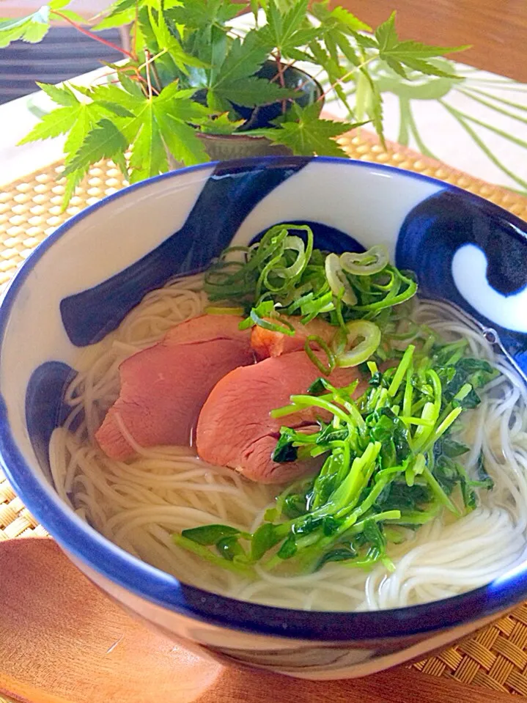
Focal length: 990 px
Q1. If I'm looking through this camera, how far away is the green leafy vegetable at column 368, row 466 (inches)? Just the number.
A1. 11.3

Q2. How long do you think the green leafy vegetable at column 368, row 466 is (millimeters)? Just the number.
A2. 99

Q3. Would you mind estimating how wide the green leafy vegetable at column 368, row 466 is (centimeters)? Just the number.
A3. 5.2

